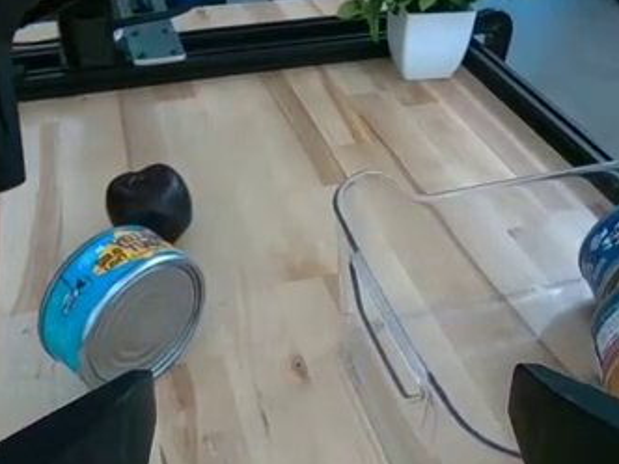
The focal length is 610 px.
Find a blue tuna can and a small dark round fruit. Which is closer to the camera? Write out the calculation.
Blue tuna can: pixel (125, 299), depth ~ 28.6 cm
Small dark round fruit: pixel (150, 202), depth ~ 38.5 cm
Compare the depths: 28.6 < 38.5
Closer to the camera: blue tuna can
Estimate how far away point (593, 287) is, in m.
0.351
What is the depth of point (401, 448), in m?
0.313
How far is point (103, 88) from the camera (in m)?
0.579
